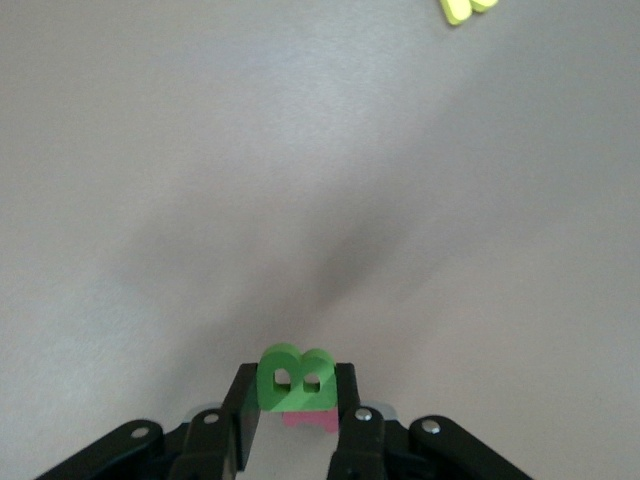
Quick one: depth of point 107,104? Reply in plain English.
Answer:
Depth: 18.2 centimetres.
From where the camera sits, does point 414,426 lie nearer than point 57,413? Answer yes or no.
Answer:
Yes
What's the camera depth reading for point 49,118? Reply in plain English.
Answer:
Maybe 18.2 centimetres.
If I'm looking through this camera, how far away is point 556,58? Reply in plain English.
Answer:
Depth: 18.8 centimetres.
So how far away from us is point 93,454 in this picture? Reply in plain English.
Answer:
Looks like 9.8 centimetres.
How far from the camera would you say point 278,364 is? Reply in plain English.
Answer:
14.7 centimetres from the camera.
